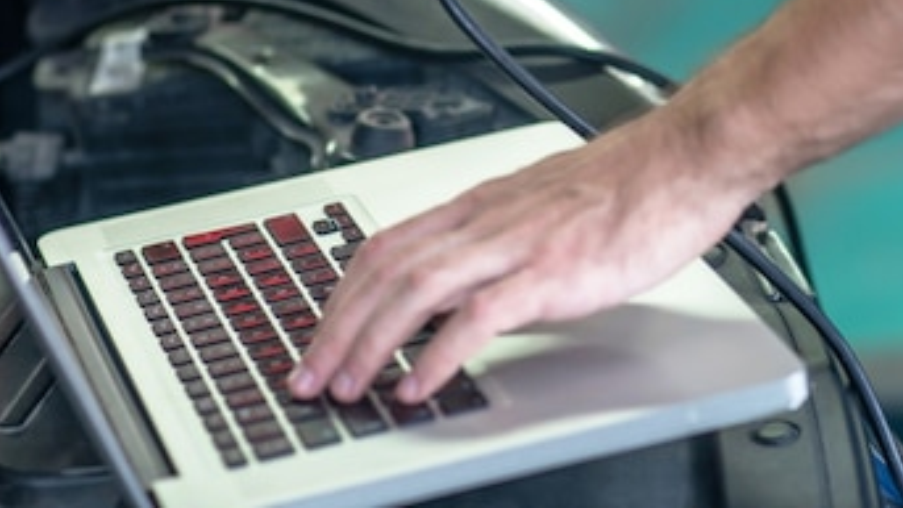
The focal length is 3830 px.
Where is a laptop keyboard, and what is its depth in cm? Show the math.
Pixel: (264, 332)
Endpoints: (146, 246), (396, 427)
Size in pixels = √((396 - 146)² + (427 - 246)²) = 309 px
True size ≈ 12.7 cm
Depth = focal length · true size / size in pixels = 3830 · 12.7 / 309 = 157.4 cm
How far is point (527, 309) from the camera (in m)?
1.482
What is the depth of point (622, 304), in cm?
154.4
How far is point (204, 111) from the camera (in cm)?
191.9
